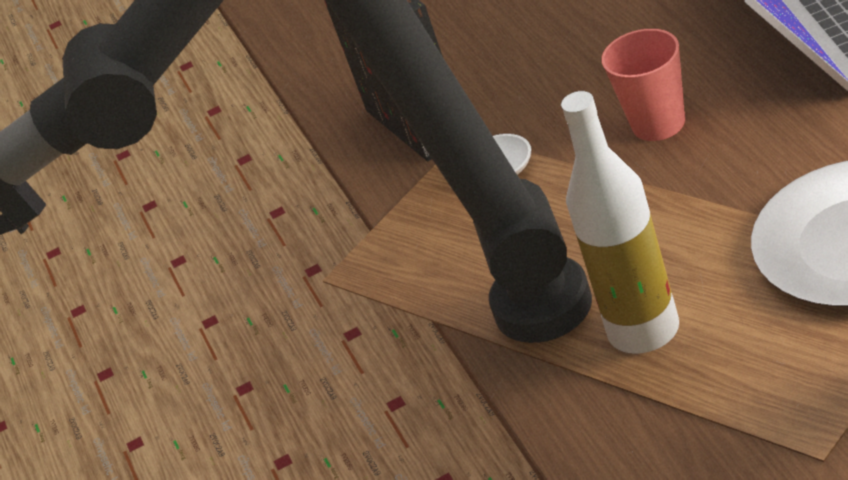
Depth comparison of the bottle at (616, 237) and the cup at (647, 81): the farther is the cup.
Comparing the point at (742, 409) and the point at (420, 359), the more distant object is the point at (420, 359).
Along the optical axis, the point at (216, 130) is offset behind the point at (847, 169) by 1.9 meters.
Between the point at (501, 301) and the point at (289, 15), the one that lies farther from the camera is the point at (289, 15).
